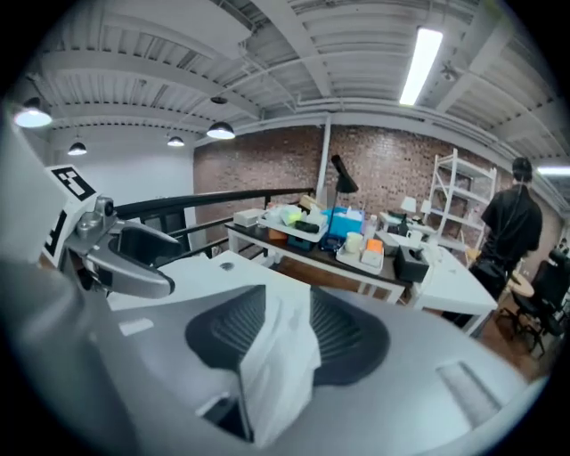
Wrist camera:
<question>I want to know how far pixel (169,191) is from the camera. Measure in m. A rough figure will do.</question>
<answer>about 4.39m</answer>
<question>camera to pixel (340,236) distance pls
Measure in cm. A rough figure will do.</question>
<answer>about 89cm</answer>
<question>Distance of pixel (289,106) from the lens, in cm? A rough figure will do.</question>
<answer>about 213cm</answer>
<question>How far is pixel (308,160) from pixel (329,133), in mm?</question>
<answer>about 708mm</answer>
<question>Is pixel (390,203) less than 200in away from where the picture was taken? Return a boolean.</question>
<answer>true</answer>
